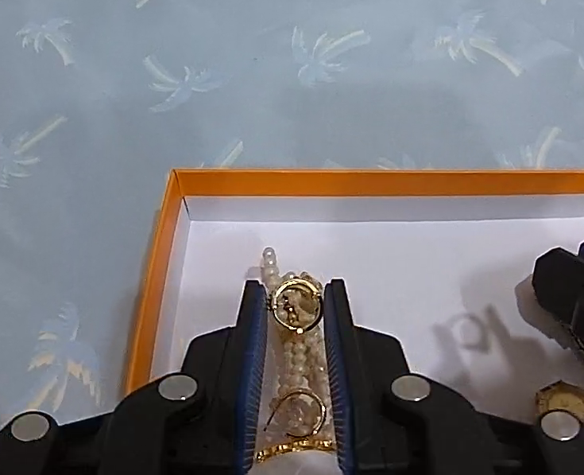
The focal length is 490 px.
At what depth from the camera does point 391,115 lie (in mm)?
239

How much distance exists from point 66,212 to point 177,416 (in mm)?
161

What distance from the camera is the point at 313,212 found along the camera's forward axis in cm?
19.7

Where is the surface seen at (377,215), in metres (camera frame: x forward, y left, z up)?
(0.199, -0.035, 0.009)

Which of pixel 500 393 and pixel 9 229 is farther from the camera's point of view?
pixel 9 229

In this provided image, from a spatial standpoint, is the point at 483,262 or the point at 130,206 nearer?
the point at 483,262

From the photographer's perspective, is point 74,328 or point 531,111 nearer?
point 74,328

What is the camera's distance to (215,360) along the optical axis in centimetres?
9.4

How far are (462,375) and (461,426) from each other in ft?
0.337

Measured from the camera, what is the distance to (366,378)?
0.286ft

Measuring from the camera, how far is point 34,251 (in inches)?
7.70

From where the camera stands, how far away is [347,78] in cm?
25.2

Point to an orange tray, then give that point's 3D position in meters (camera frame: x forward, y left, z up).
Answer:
[404, 181], at (0.184, -0.044, 0.021)

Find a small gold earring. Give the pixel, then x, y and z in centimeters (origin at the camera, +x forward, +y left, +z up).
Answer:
(295, 303), at (17.0, -0.1, -2.3)

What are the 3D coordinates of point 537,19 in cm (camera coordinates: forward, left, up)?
(26.0, -15.7, 13.3)

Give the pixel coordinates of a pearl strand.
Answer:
[301,357]

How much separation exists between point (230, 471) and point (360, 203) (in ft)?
0.451

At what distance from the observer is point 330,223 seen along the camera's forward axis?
202 mm

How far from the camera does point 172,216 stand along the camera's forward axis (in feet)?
0.589

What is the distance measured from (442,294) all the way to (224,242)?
89 millimetres
